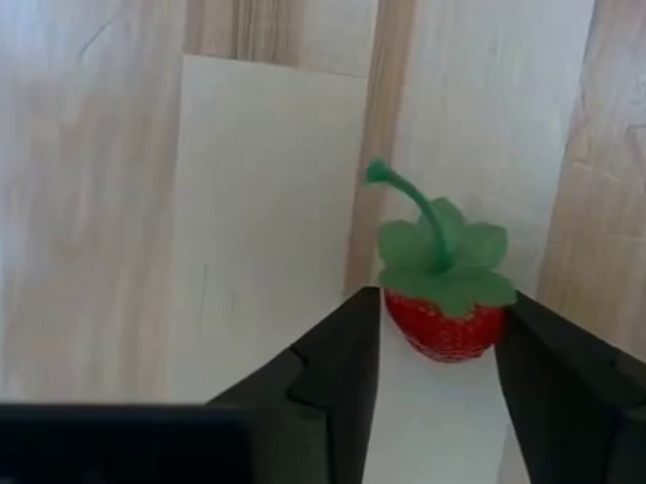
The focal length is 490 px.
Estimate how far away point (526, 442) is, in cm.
8.6
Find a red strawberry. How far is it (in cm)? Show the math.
Location: (453, 339)
Endpoints: (395, 322), (496, 338)
Apparent size = sqrt((496 - 395)^2 + (338 - 322)^2) = 102 px
Physical size ≈ 2.0 cm
Depth = focal length * physical size / apparent size = 490 * 2.0 / 102 = 9.6 cm
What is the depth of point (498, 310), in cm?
9.7
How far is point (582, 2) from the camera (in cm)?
9.8
